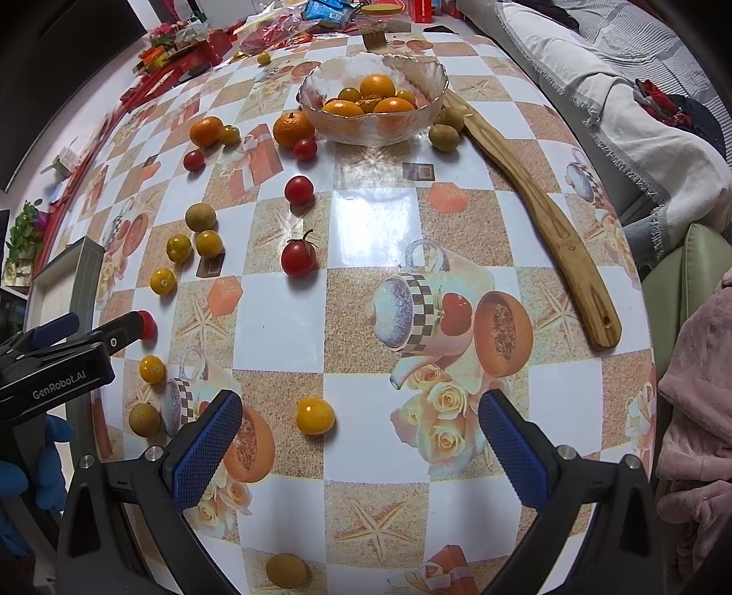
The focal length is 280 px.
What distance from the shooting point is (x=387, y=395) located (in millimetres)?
156

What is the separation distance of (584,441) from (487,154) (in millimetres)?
229

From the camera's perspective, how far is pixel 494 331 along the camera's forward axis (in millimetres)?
159

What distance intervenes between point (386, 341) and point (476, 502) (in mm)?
117

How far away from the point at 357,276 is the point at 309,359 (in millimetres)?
60

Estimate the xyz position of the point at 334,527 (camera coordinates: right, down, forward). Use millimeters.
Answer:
(-16, 133, 137)

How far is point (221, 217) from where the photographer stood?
20.8cm

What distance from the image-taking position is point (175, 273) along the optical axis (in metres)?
0.200

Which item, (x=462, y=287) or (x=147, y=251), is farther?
(x=147, y=251)

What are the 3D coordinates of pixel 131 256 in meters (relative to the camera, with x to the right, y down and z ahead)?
(-0.236, -0.058, 0.216)

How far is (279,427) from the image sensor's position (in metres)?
0.158

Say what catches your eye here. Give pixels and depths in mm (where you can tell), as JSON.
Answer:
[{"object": "glass bowl", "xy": [426, 75]}, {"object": "pink cloth", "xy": [700, 411]}, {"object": "stemmed red tomato", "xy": [298, 258], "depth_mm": 168}, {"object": "table", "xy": [374, 215], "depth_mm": 189}, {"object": "long wooden spatula", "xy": [545, 215], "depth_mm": 163}]

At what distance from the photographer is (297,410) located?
0.482 feet

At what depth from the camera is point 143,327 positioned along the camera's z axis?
0.155m

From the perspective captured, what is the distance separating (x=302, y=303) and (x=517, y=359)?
140mm

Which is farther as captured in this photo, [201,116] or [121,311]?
[201,116]

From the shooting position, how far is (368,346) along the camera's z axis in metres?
0.165

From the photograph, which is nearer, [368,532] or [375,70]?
[368,532]
